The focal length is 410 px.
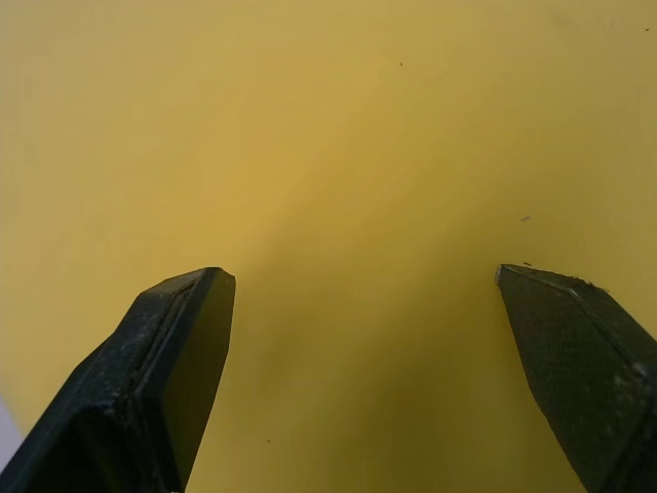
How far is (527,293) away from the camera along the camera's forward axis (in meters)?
0.088

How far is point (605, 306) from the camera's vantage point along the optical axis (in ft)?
0.227

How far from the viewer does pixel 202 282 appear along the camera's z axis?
3.15 inches

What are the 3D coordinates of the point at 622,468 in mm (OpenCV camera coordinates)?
(44, 33, 60)

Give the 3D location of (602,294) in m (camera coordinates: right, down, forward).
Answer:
(0.049, 0.009, 0.072)

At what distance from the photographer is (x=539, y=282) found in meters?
0.082

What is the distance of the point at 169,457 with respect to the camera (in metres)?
0.062

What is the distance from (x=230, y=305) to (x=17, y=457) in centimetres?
4.9

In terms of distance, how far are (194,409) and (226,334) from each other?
24 mm

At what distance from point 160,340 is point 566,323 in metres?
0.070

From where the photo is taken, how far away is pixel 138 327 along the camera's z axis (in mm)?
67

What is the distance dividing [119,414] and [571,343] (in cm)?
7.4

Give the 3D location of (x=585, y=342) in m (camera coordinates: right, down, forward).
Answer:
(0.043, 0.016, 0.068)

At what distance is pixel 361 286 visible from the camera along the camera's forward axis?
0.351ft

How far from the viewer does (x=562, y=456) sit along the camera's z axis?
3.14 inches

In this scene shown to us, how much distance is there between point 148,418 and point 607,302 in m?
0.077

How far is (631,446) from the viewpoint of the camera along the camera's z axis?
0.059 m
